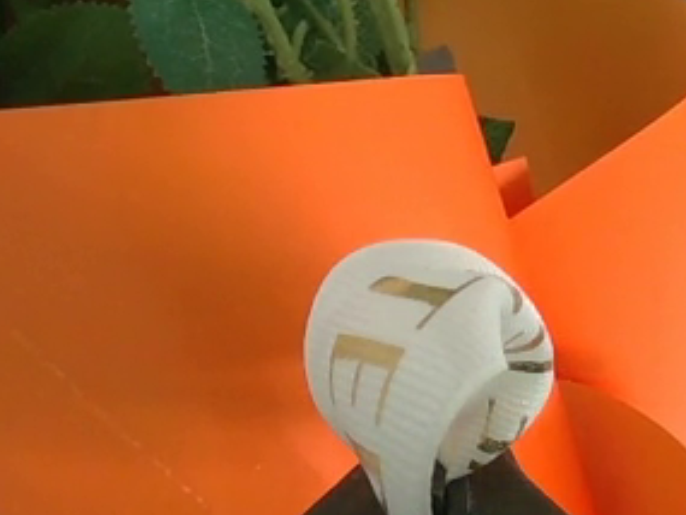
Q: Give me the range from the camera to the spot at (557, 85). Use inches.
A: Approx. 9.7 in.
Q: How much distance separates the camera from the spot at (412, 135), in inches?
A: Approx. 6.4 in.
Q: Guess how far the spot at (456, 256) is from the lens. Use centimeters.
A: Approx. 10.0 cm.
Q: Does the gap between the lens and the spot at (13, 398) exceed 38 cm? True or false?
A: False.
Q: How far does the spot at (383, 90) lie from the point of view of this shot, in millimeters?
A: Approx. 158 mm.
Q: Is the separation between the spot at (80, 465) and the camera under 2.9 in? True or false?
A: False.
